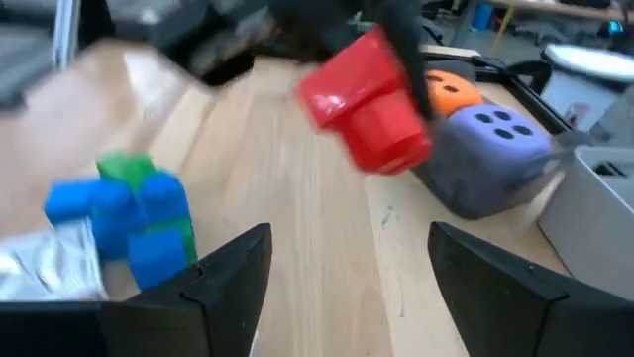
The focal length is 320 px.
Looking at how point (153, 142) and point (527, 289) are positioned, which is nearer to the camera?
point (527, 289)

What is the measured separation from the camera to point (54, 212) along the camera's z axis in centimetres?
22.8

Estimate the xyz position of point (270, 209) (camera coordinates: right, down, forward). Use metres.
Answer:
(-0.044, 0.027, 0.300)

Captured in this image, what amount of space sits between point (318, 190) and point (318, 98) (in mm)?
223

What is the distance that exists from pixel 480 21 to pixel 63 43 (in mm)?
4149

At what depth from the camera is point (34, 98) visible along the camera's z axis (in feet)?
1.283

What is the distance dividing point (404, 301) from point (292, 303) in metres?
0.085

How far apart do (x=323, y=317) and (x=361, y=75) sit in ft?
0.595

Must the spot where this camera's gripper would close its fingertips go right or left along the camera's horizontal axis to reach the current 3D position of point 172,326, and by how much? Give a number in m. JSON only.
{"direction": "left", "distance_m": 0.033}

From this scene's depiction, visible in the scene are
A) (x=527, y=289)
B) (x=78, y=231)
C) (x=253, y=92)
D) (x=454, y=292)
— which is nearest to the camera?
(x=527, y=289)

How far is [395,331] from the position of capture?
22.7 cm

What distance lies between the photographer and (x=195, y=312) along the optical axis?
5.5cm

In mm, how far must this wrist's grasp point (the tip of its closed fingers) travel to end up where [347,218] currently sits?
194

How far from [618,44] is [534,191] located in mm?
3211

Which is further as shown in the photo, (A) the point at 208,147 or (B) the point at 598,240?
(A) the point at 208,147

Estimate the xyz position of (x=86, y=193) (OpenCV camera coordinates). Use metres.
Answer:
(-0.176, 0.010, 0.242)

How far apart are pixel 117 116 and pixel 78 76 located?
131 millimetres

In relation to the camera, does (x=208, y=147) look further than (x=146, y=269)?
Yes

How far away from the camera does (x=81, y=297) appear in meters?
0.203

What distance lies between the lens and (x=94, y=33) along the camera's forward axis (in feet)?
1.720

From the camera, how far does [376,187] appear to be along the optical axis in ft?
1.114

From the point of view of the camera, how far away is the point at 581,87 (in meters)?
1.631

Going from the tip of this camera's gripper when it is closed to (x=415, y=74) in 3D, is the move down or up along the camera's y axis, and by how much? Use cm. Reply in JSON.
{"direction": "up", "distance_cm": 6.3}

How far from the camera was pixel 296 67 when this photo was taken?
1.789 ft

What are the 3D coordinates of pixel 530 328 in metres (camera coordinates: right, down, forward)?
(0.041, 0.028, 0.061)

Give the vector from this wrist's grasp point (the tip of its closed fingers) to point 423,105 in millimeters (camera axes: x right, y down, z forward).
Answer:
(34, -51, 28)

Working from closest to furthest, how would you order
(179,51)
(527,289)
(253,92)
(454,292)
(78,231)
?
(527,289)
(454,292)
(179,51)
(78,231)
(253,92)
